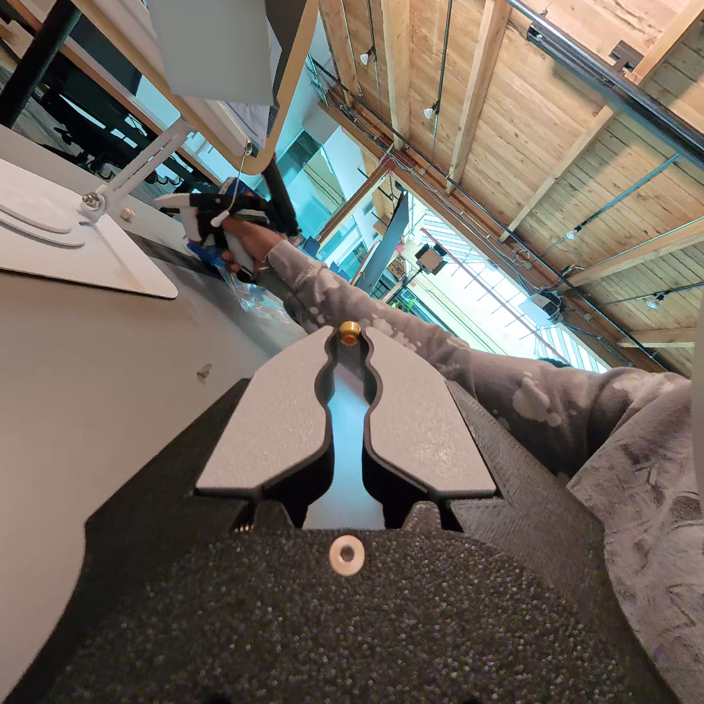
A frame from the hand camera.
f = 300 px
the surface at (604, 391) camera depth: 0.337 m
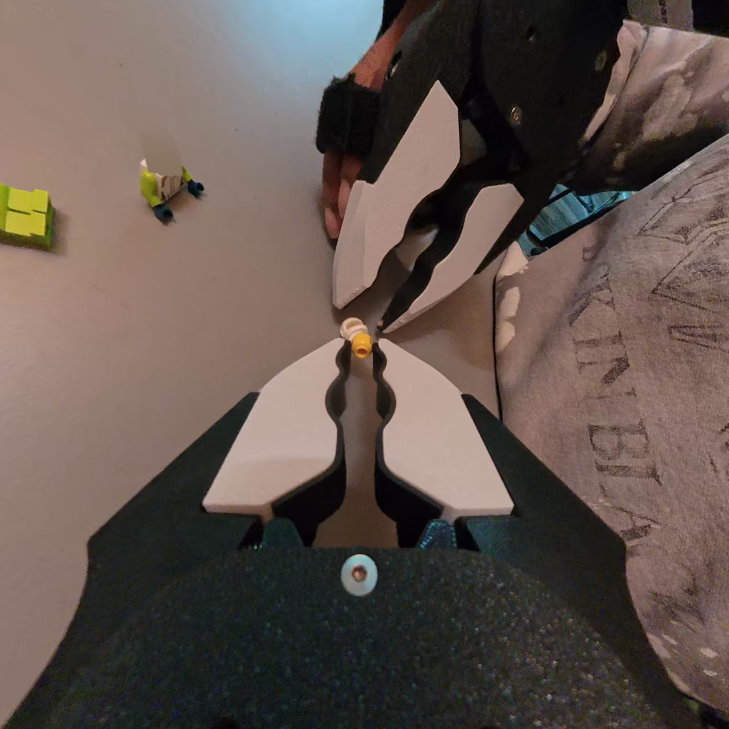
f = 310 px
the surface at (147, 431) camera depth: 0.106 m
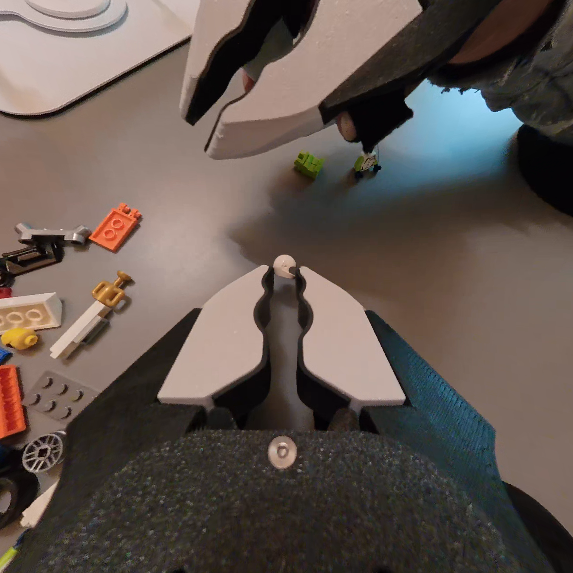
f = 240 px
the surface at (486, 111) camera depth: 0.264 m
